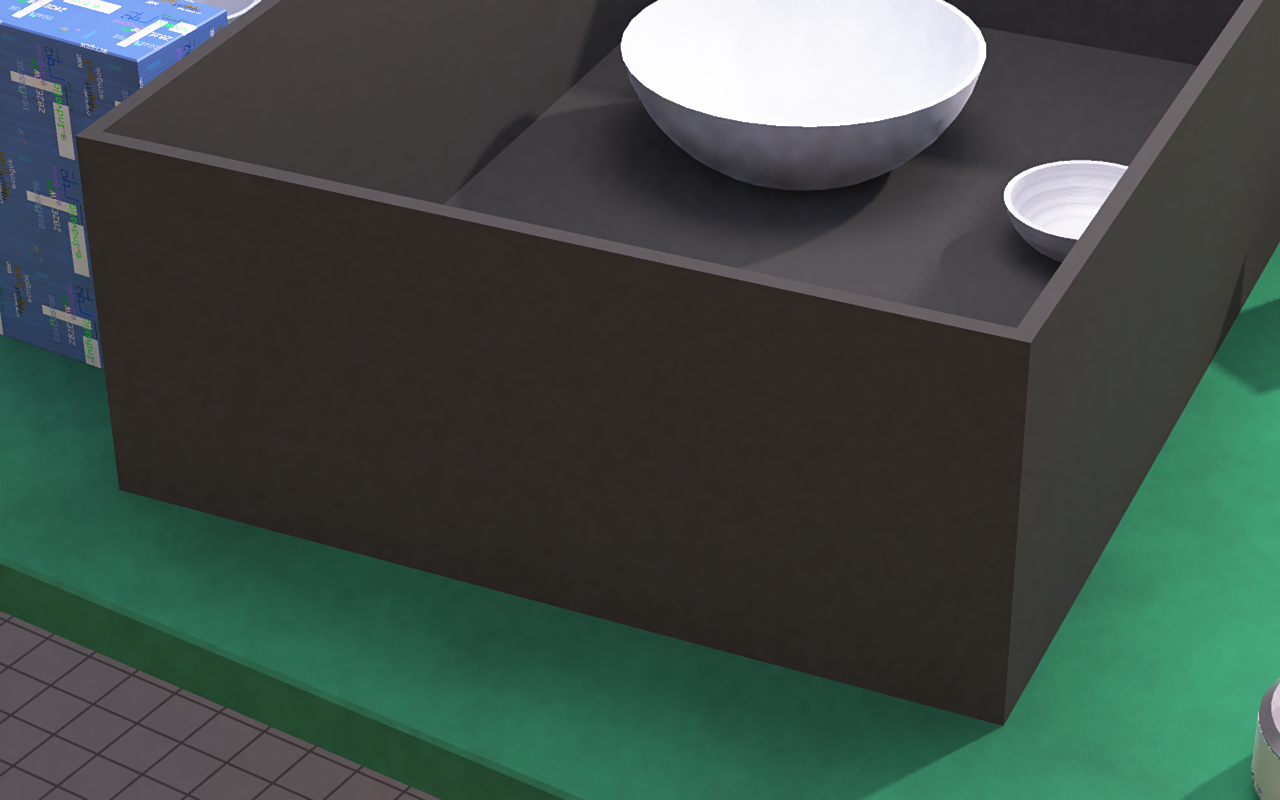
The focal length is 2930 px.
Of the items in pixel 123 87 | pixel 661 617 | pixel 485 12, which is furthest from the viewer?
pixel 485 12

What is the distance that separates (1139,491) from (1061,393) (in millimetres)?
181

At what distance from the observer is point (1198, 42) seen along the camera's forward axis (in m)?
1.596

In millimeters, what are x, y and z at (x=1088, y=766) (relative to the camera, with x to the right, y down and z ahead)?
(168, 137, 1095)

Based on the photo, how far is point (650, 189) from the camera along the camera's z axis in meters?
1.485

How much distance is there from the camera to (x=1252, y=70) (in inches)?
50.53

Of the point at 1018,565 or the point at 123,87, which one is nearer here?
the point at 1018,565

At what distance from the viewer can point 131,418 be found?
4.055ft

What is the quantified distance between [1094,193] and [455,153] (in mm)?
320

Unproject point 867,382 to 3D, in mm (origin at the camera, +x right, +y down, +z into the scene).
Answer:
(83, -6, 1065)

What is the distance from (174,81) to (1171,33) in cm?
62.2

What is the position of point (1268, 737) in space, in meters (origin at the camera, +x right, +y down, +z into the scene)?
(0.227, 0.122, 1.058)

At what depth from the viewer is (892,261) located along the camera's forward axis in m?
1.419

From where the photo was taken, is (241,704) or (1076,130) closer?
(241,704)

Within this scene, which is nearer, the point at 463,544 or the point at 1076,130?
the point at 463,544

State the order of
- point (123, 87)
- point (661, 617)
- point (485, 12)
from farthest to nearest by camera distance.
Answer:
point (485, 12), point (123, 87), point (661, 617)

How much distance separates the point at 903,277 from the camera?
1.406 meters

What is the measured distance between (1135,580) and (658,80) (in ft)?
1.463

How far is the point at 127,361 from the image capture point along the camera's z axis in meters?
1.221

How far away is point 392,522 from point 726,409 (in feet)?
0.574

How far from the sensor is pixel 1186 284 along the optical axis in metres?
1.253

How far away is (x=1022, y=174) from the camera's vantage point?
143.7cm

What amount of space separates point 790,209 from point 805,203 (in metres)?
0.010
